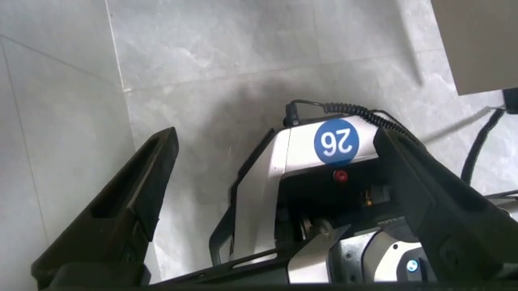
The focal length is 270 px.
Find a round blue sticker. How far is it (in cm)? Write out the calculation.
Location: (337, 140)
Opposite edges: (314, 141), (358, 141)
Apparent span = 358 - 314 = 44 px
True span: about 9.2 cm
Depth = focal length * true span / apparent span = 270 * 9.2 / 44 = 56.5 cm
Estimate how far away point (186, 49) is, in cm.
69.6
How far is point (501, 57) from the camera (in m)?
0.57
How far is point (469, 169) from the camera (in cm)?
85.9
